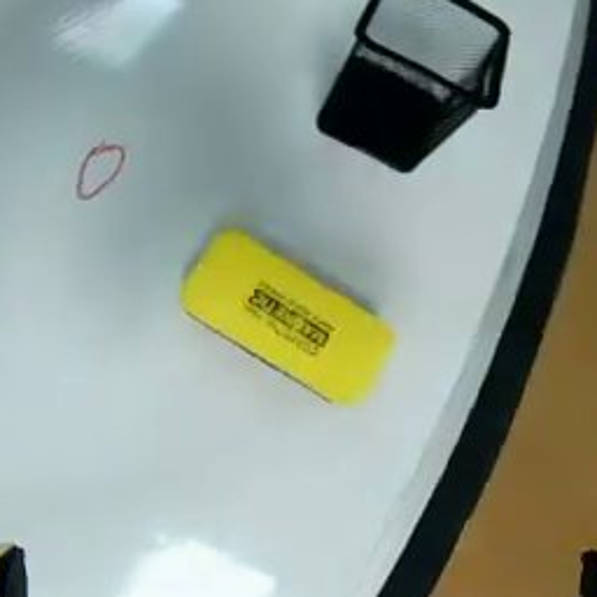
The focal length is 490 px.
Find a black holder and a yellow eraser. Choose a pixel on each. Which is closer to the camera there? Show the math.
Black holder: pixel (434, 89), depth ≈ 21.1 cm
Yellow eraser: pixel (248, 292), depth ≈ 24.8 cm
Compare the depths: 21.1 < 24.8
Closer to the camera: black holder
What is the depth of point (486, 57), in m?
0.230
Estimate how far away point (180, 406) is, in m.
0.260
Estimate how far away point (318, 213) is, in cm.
28.8
